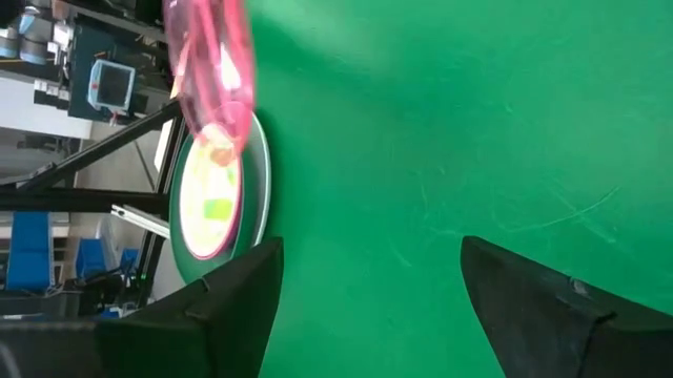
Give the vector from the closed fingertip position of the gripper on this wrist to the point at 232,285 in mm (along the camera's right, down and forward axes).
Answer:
(-33, 1, -38)

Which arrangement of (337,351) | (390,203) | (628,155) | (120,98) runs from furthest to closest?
(120,98)
(337,351)
(390,203)
(628,155)

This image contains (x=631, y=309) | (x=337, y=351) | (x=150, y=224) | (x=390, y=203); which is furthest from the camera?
(x=150, y=224)

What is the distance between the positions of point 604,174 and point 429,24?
170 millimetres

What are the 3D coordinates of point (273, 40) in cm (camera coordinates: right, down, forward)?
(-8.5, -20.0, 44.9)

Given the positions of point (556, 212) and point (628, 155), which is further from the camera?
point (556, 212)

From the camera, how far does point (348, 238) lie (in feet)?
1.059

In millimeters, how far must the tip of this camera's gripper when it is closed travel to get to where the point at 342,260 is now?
223

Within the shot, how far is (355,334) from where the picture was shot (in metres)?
0.307

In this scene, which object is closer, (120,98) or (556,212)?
(556,212)

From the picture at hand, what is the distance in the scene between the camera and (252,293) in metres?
0.079

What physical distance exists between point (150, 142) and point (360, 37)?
12.097 feet

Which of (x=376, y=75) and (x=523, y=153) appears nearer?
(x=523, y=153)

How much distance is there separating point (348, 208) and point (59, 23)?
276.2 centimetres

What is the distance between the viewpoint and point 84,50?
7.128 feet

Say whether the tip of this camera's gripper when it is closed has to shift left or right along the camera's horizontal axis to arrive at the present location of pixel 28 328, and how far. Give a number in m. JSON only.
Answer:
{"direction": "left", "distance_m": 0.043}

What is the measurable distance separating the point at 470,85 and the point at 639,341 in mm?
225

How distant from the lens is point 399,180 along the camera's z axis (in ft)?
0.939

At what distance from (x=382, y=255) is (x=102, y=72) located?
104.31 inches

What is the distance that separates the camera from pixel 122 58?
2340 mm

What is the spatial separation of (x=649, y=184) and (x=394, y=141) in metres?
0.167

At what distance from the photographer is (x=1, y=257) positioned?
3448 millimetres

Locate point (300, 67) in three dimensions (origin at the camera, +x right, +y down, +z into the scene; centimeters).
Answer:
(-4.5, -14.5, 40.1)

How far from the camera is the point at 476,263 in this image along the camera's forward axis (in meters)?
0.096

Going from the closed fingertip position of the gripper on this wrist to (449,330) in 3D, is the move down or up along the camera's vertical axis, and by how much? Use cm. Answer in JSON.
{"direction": "down", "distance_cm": 8.1}

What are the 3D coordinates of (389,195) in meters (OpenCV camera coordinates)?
(0.044, 0.004, 0.291)

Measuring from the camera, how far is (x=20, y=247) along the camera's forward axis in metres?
3.341
